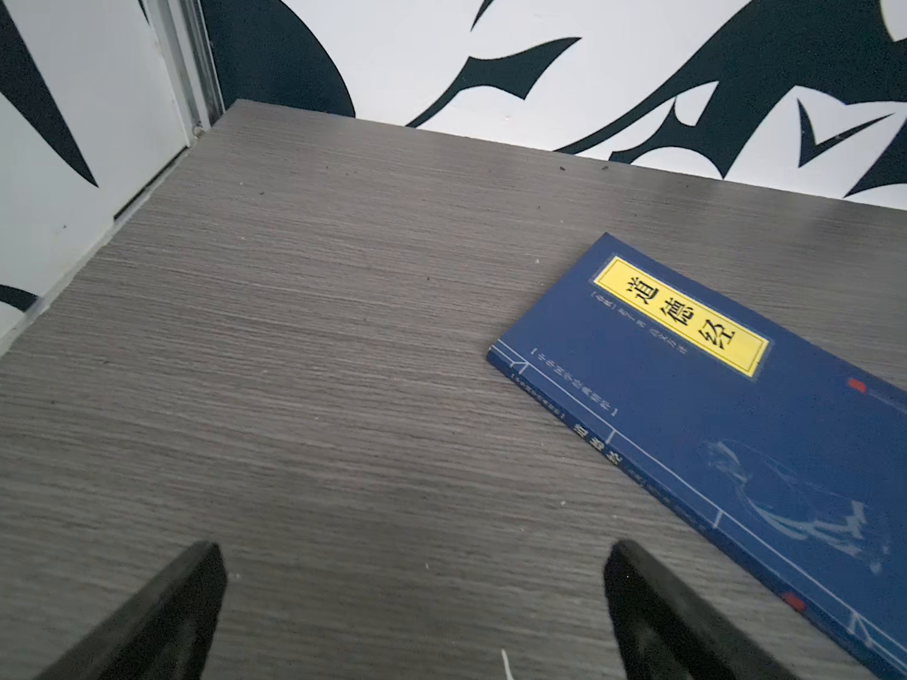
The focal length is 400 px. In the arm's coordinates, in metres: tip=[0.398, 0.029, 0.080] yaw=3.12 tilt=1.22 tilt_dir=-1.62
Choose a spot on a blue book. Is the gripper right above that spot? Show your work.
Blue book: pixel (740, 429)
Where the gripper would land: (389, 627)
Offset right in the image ≈ 0.164 m
Offset up in the image ≈ 0.073 m
Image right, in the arm's axes = (cos(yaw), sin(yaw)) = (cos(3.12), sin(3.12)) = (-1.000, 0.022)
Image up, in the arm's axes = (-sin(yaw), cos(yaw)) = (-0.022, -1.000)
Move = offset right × image right + offset up × image up = 0.164 × (-1.000, 0.022) + 0.073 × (-0.022, -1.000) = (-0.166, -0.069) m
New position = tip + move = (0.398, 0.029) + (-0.166, -0.069) = (0.232, -0.040) m
Length of the move = √((-0.166)² + (-0.069)²) = 0.180 m
Lined up (within 0.02 m)? 0.180 ≥ 0.02, so no
